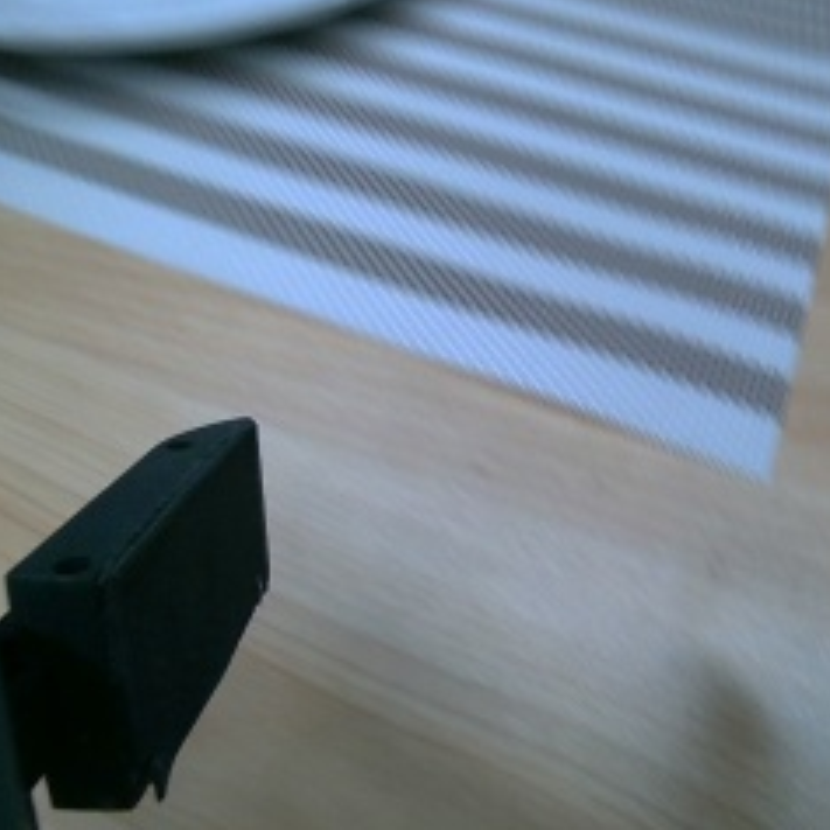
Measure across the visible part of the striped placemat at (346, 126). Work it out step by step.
Real size ~ 20.6 cm
Opposite edges: (51, 60), (823, 234)
Size in pixels = sqrt((823 - 51)**2 + (234 - 60)**2) = 791 px
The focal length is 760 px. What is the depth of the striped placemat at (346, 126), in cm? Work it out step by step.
Depth = focal length * real size / size in pixels = 760 * 20.6 / 791 = 19.8 cm
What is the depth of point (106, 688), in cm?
6.3
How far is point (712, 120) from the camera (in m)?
0.20
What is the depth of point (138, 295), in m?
0.16
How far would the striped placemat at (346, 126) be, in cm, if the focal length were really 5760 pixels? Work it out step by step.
Depth = focal length * real size / size in pixels = 5760 * 20.6 / 791 = 150.0 cm
